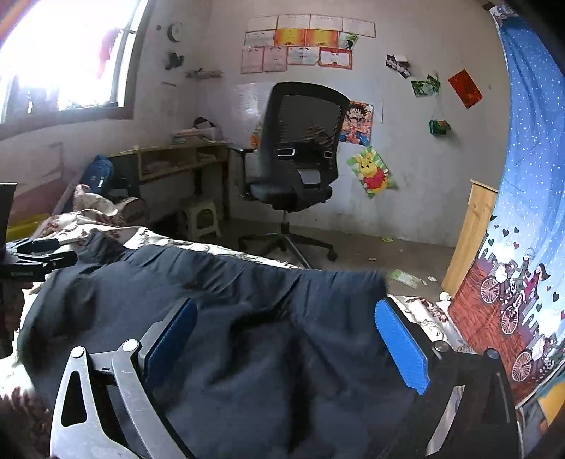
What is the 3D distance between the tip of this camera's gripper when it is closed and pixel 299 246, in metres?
1.44

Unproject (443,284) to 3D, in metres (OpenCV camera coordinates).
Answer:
(1.084, 0.300, 1.166)

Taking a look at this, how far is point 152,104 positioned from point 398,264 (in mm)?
2151

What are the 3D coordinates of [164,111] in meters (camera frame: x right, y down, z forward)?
(-0.912, -0.978, 1.256)

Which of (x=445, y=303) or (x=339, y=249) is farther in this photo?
(x=339, y=249)

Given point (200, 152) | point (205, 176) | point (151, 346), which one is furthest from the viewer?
point (205, 176)

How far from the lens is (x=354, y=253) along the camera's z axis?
155.7 cm

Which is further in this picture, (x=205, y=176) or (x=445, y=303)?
(x=205, y=176)

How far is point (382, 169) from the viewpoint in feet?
5.40

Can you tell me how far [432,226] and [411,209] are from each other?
30.3 cm

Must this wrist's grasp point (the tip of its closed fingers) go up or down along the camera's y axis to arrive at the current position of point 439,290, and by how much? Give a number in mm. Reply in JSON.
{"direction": "down", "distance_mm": 303}

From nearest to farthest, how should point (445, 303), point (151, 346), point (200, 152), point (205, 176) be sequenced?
point (151, 346)
point (445, 303)
point (200, 152)
point (205, 176)

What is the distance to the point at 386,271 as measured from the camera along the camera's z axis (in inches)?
53.49

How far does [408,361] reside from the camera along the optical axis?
0.236ft

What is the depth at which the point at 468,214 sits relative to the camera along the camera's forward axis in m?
0.94

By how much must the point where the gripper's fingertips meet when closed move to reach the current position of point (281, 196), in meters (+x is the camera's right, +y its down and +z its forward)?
(-0.013, -0.242, 0.887)

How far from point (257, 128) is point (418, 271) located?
5.553 ft

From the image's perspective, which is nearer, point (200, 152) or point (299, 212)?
point (200, 152)

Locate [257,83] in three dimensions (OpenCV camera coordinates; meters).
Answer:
(-0.220, -1.304, 1.468)

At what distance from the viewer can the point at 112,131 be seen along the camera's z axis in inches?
34.68

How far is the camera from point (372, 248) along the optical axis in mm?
1655

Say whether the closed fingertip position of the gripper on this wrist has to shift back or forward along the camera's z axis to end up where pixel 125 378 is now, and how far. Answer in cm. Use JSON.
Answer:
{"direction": "back", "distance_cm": 8.2}

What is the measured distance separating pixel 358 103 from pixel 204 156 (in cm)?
129.5

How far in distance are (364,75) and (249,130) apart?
1111mm

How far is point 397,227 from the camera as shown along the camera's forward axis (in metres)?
1.82

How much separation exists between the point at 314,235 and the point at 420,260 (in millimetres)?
918

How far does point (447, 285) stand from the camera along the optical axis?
1110 mm
